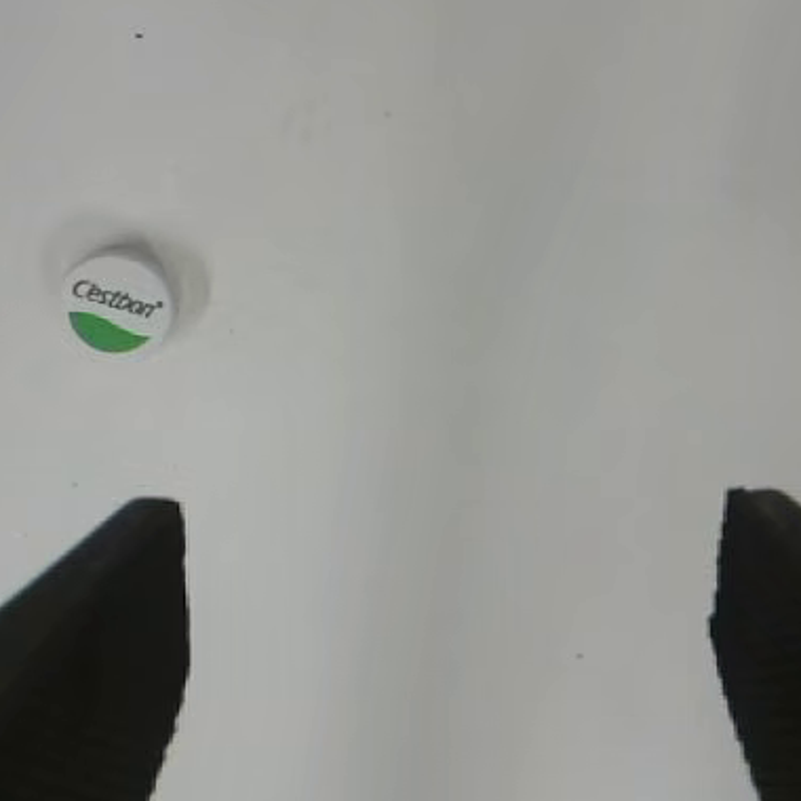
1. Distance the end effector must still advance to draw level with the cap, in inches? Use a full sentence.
Measured along the approach axis, the fingertips are short of the cap by 6.8in.
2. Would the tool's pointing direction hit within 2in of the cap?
No
